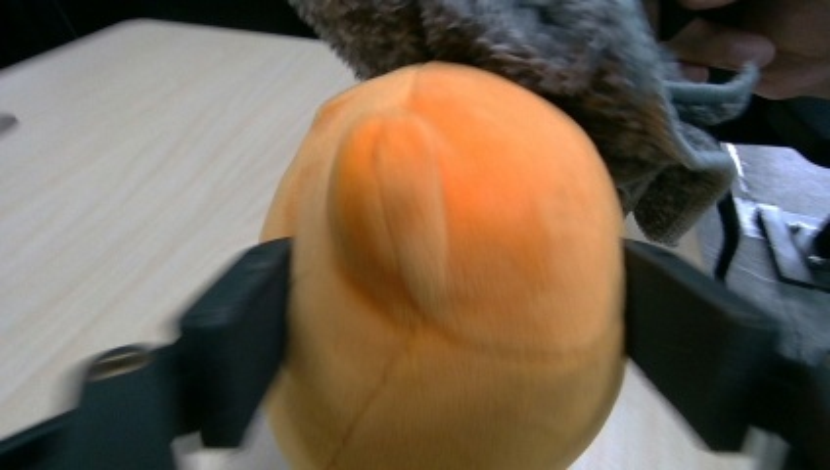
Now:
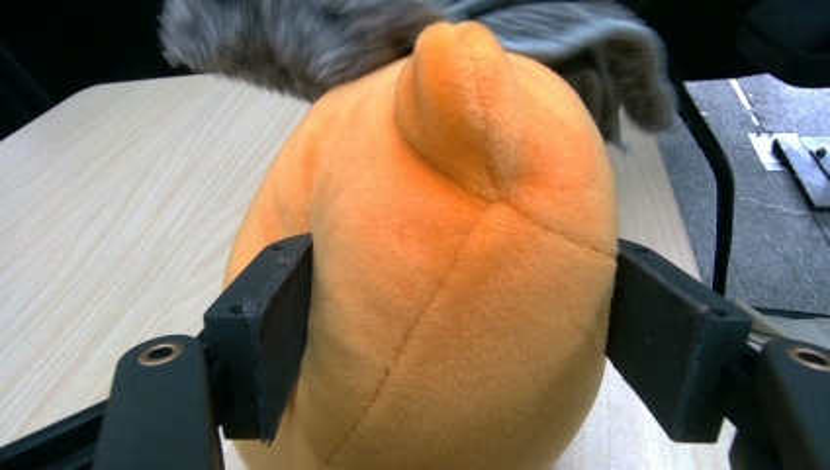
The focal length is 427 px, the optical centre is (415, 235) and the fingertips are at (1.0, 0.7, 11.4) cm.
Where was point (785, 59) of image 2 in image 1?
[812, 139]
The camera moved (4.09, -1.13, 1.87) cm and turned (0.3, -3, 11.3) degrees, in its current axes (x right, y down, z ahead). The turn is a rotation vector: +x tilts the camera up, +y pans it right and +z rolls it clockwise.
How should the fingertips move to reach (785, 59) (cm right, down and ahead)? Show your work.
Same point in image 1: (812, 139)
Lens distortion: small
Without the rotation = (812, 139) rotated by (-0.3, 3, -11.3) degrees = (827, 55)
Disparity in x = 827 - 785 = 42 px
Pixels from centre = 827 - 415 = 412 px
Depth = (focal length * move right - pixels from centre * move ahead) / disparity = (427 * 4.09 - 412 * 1.87) / 42 = (1746.43 - 770.44) / 42 = 975.99 / 42 = 23.2 cm
Right of the camera: about 20.4 cm
Down from the camera: about -9.7 cm
Offset = (right, down, depth) - fingertips = (20.4, -9.7, 23.2) - (1.0, 0.7, 11.4) = (19.4, -10.4, 11.8) cm
Between the fingers? no
